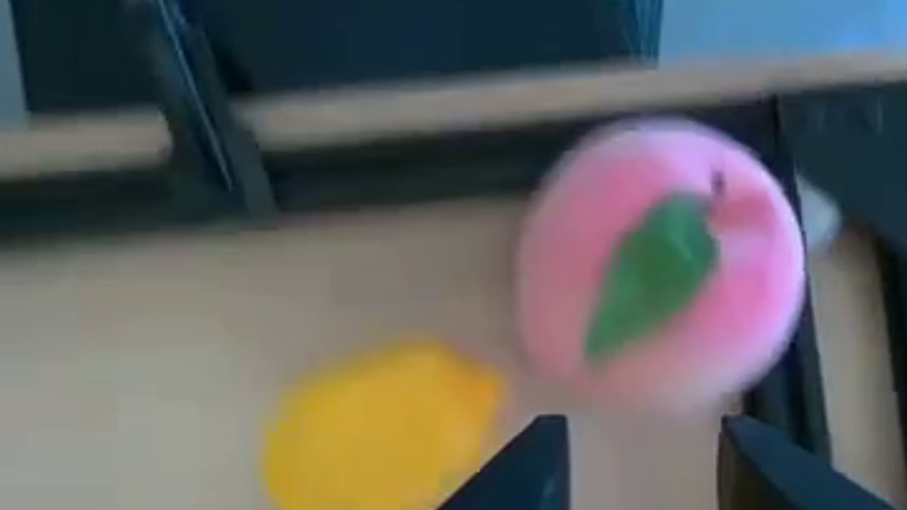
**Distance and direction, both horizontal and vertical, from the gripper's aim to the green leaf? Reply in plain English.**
Needs 14 millimetres to the right and 3 millimetres up to point at the green leaf.

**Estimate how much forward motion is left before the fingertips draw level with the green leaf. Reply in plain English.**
Roughly 79 millimetres.

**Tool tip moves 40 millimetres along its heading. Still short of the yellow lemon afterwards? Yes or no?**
Yes.

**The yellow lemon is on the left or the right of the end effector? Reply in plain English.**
Easy: left.

